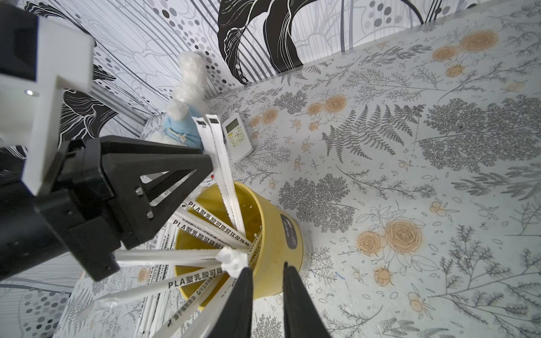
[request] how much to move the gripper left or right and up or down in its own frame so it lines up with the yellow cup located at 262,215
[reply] Shift 7 mm left and 29 mm down.
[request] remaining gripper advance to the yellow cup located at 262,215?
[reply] Something like 80 mm.
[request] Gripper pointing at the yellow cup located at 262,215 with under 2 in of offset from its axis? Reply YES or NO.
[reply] YES
